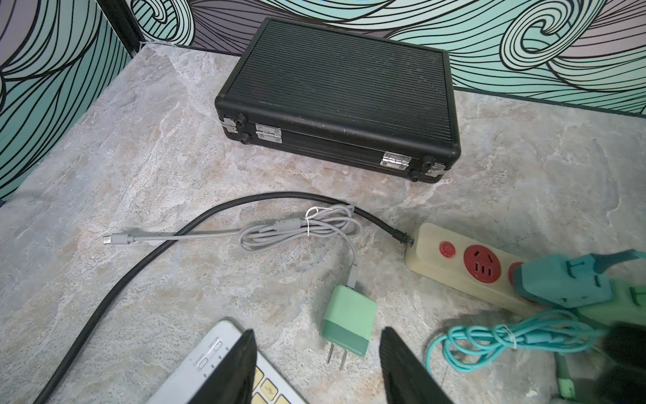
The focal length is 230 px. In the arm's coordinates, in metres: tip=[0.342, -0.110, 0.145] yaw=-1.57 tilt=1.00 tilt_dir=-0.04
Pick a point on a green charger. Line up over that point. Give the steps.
Green charger: pixel (349, 320)
Where the gripper would land: (310, 343)
Offset right in the image: about 0.034 m
Offset up in the image: about 0.016 m
Image right, in the arm's axes = (cos(yaw), sin(yaw)) = (cos(-1.57), sin(-1.57)) = (0.001, -1.000)
Image up, in the arm's axes = (-sin(yaw), cos(yaw)) = (1.000, 0.001)
Move = offset right * image right + offset up * image up = 0.034 * (0.001, -1.000) + 0.016 * (1.000, 0.001) = (0.016, -0.034) m
New position = tip + move = (0.342, -0.110) + (0.016, -0.034) = (0.358, -0.144) m
Length of the move = sqrt(0.016^2 + (-0.034)^2) = 0.038 m
Lined up to begin with (within 0.02 m)? 0.038 >= 0.02, so no
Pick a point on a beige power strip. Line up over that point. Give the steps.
Beige power strip: pixel (430, 252)
Where the gripper would land: (310, 343)
Offset right in the image: about 0.124 m
Offset up in the image: about 0.076 m
Image right, in the arm's axes = (cos(yaw), sin(yaw)) = (cos(-1.57), sin(-1.57)) = (0.001, -1.000)
Image up, in the arm's axes = (-sin(yaw), cos(yaw)) = (1.000, 0.001)
Move = offset right * image right + offset up * image up = 0.124 * (0.001, -1.000) + 0.076 * (1.000, 0.001) = (0.076, -0.124) m
New position = tip + move = (0.342, -0.110) + (0.076, -0.124) = (0.418, -0.234) m
Length of the move = sqrt(0.076^2 + (-0.124)^2) = 0.145 m
Lined up to begin with (within 0.02 m)? 0.145 >= 0.02, so no
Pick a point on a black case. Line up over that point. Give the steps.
Black case: pixel (335, 94)
Where the gripper would land: (310, 343)
Offset right in the image: about 0.027 m
Offset up in the image: about 0.258 m
Image right, in the arm's axes = (cos(yaw), sin(yaw)) = (cos(-1.57), sin(-1.57)) = (0.001, -1.000)
Image up, in the arm's axes = (-sin(yaw), cos(yaw)) = (1.000, 0.001)
Move = offset right * image right + offset up * image up = 0.027 * (0.001, -1.000) + 0.258 * (1.000, 0.001) = (0.258, -0.027) m
New position = tip + move = (0.342, -0.110) + (0.258, -0.027) = (0.600, -0.137) m
Length of the move = sqrt(0.258^2 + (-0.027)^2) = 0.259 m
Lined up to begin with (within 0.02 m)? 0.259 >= 0.02, so no
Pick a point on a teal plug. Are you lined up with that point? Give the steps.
Teal plug: pixel (560, 279)
Where the gripper would land: (310, 343)
Offset right in the image: about 0.199 m
Offset up in the image: about 0.039 m
Image right, in the arm's axes = (cos(yaw), sin(yaw)) = (cos(-1.57), sin(-1.57)) = (0.001, -1.000)
Image up, in the arm's axes = (-sin(yaw), cos(yaw)) = (1.000, 0.001)
Move = offset right * image right + offset up * image up = 0.199 * (0.001, -1.000) + 0.039 * (1.000, 0.001) = (0.039, -0.199) m
New position = tip + move = (0.342, -0.110) + (0.039, -0.199) = (0.381, -0.309) m
Length of the move = sqrt(0.039^2 + (-0.199)^2) = 0.203 m
Lined up (within 0.02 m)? 0.203 >= 0.02, so no
